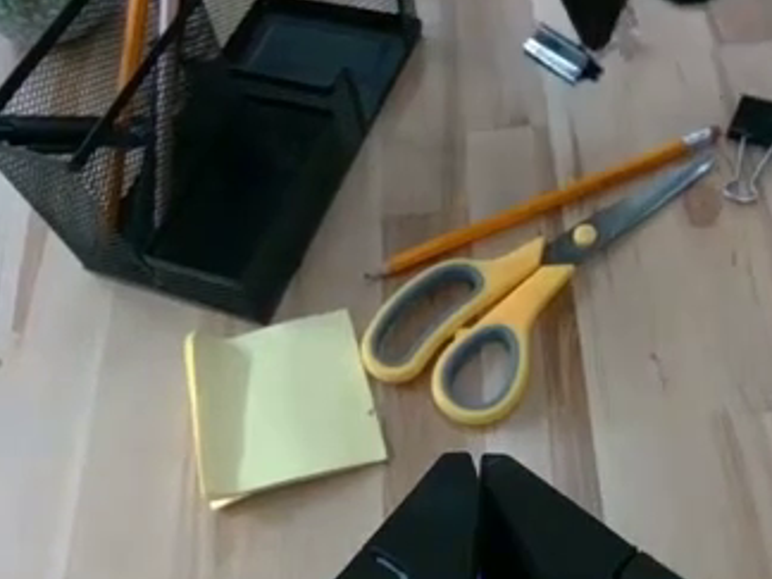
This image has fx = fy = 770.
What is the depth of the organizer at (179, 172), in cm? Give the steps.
Physical span ~ 14.1 cm
Edge pixels: (64, 12), (350, 164)
Apparent span = sqrt((350 - 64)**2 + (164 - 12)**2) = 324 px
Depth = focal length * physical span / apparent span = 770 * 14.1 / 324 = 33.5 cm
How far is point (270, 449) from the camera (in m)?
0.325
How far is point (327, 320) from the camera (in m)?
0.355
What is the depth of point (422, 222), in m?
0.379
